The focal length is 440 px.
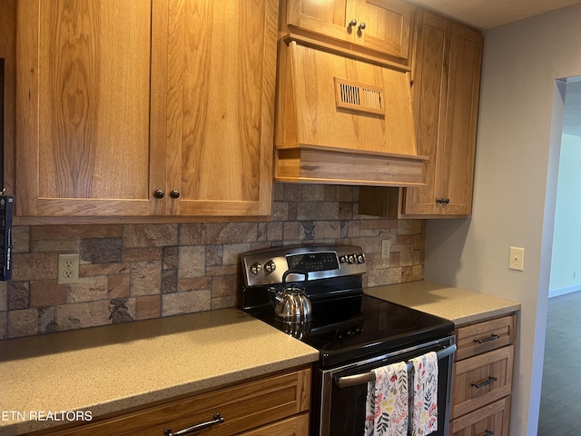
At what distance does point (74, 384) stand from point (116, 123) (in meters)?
0.77

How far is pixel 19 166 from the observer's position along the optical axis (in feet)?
3.97

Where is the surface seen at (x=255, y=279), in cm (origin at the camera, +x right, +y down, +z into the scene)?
(-16, 27, 197)

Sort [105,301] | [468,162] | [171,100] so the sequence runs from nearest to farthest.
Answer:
[171,100], [105,301], [468,162]

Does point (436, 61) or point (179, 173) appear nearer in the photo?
point (179, 173)

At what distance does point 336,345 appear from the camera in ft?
5.22

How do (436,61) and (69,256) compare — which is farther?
(436,61)

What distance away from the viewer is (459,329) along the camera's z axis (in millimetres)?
2018

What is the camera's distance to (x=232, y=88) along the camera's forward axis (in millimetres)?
1586

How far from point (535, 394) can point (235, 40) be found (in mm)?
2240

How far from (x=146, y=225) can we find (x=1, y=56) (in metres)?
0.78

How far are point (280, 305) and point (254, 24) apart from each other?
111 cm

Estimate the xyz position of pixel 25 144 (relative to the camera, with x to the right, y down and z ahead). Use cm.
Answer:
(-73, -20, 122)

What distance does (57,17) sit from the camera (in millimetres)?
1248

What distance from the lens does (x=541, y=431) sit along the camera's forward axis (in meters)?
2.81

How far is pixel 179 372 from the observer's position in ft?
4.30

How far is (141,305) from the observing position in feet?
5.87

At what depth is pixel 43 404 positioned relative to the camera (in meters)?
1.11

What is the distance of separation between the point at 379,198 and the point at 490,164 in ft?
2.22

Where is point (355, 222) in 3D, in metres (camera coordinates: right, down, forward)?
(0.36, 0.02, 2.42)

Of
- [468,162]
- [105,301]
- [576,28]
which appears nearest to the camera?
[105,301]

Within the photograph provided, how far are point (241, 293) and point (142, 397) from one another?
87 centimetres

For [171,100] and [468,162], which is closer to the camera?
[171,100]
